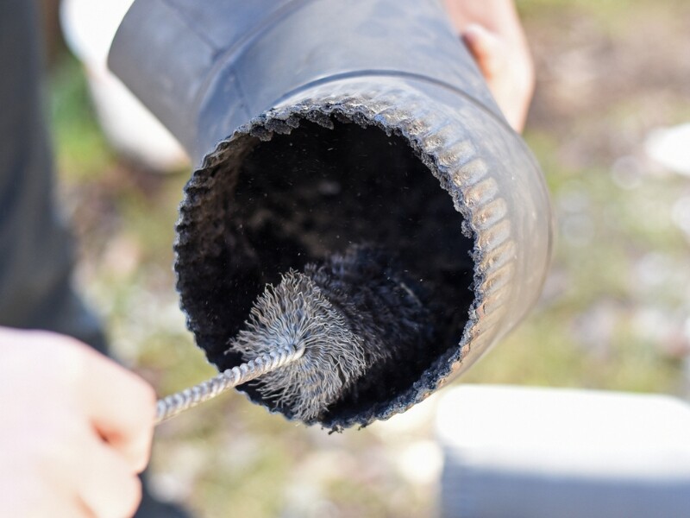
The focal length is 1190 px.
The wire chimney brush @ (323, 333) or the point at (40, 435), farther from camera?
wire chimney brush @ (323, 333)

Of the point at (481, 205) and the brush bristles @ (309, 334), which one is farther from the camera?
brush bristles @ (309, 334)

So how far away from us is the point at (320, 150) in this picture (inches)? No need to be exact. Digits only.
19

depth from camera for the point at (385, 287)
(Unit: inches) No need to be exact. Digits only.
19

